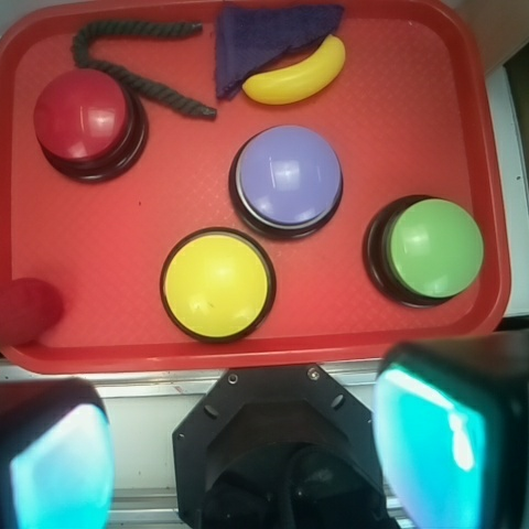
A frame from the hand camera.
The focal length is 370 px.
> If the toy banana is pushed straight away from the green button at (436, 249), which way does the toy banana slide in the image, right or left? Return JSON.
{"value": "left"}
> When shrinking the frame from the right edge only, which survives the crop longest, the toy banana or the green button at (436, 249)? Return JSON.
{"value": "the toy banana"}
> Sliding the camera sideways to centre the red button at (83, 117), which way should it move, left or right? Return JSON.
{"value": "left"}
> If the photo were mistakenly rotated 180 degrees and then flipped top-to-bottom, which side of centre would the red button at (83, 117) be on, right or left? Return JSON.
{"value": "right"}
